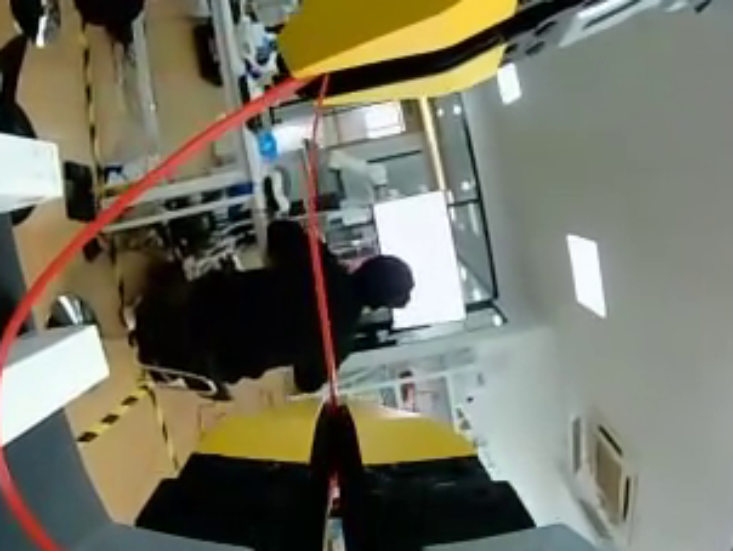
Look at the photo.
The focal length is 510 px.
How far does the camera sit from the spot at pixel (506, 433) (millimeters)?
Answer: 5054 mm
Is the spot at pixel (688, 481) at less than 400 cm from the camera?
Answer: yes
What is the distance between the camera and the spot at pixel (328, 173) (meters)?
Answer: 3.344 m
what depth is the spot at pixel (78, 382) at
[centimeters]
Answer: 47.5 cm
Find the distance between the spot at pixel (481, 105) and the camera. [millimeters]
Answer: 5541 mm
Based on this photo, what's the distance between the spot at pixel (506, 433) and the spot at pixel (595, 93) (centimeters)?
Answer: 354.8 cm
